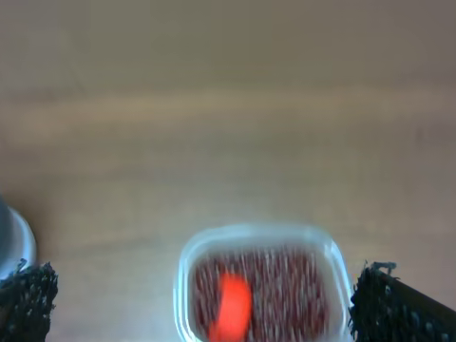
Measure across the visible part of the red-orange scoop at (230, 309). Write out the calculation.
Actual span ~ 2.8 cm
Opposite edges: (220, 307), (250, 314)
Span in the image = sqrt((250 - 220)**2 + (314 - 307)**2) = 31 px
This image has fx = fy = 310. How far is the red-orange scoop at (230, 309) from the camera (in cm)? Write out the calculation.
Distance = focal length * actual span / span in the image = 310 * 2.8 / 31 = 28.0 cm
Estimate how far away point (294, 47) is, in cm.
43.6
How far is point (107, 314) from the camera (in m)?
0.353
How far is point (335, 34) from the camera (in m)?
0.423
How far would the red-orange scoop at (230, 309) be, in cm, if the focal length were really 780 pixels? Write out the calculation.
Distance = focal length * actual span / span in the image = 780 * 2.8 / 31 = 70.5 cm
